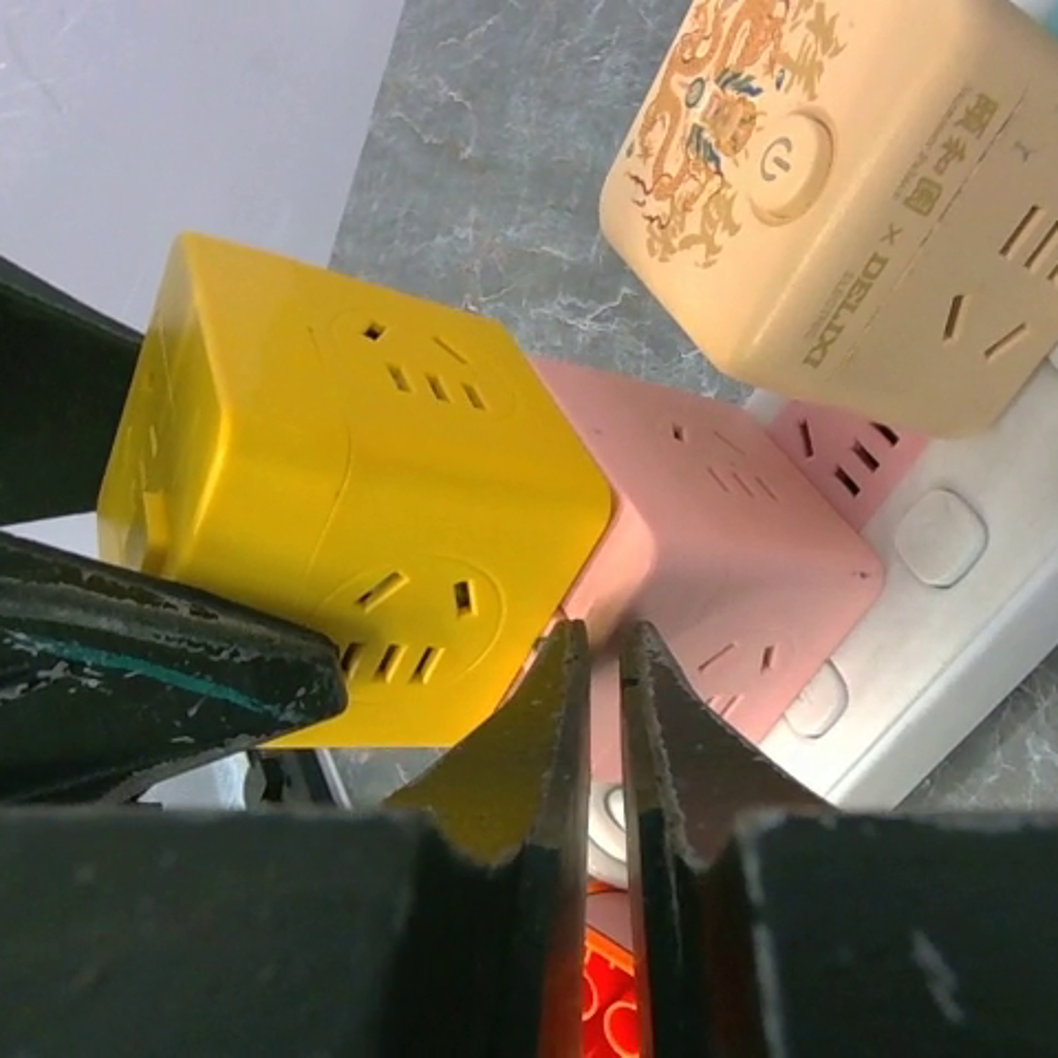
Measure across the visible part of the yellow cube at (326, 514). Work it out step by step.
Actual size ≈ 7.7 cm
Endpoints: (113, 451), (567, 587)
Apparent size = √((567 − 113)² + (587 − 451)²) = 474 px
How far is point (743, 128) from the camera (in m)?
0.132
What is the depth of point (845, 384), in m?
0.137
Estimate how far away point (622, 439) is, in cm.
16.3
